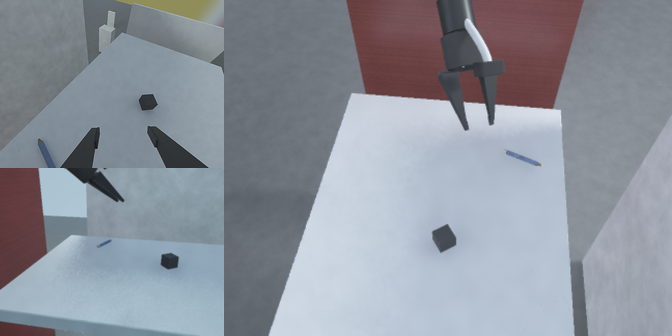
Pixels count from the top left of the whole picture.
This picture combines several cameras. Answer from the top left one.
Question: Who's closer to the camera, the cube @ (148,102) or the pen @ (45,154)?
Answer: The pen, it seems.

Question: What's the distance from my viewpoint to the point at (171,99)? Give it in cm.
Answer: It's about 33.2 cm away.

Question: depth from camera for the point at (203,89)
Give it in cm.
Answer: Its depth is about 37.7 cm.

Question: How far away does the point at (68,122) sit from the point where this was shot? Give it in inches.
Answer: Depth: 9.9 in.

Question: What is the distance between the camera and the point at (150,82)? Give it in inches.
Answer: Around 14.4 in.

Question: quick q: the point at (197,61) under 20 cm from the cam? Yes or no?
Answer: no

